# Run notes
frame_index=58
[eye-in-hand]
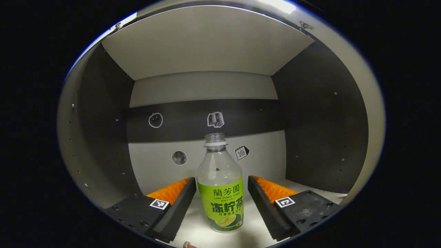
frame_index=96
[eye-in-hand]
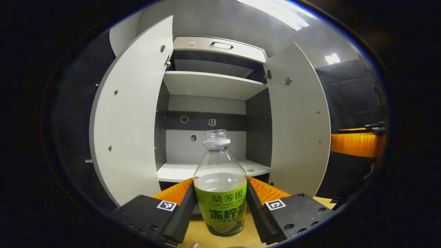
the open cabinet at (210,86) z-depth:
51.4 cm.
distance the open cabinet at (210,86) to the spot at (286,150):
47.1 cm.
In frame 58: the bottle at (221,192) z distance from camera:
10.6 cm.
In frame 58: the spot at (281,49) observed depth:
19.5 cm.
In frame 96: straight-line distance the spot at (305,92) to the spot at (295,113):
9.4 cm.
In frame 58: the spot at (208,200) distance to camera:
10.8 cm.
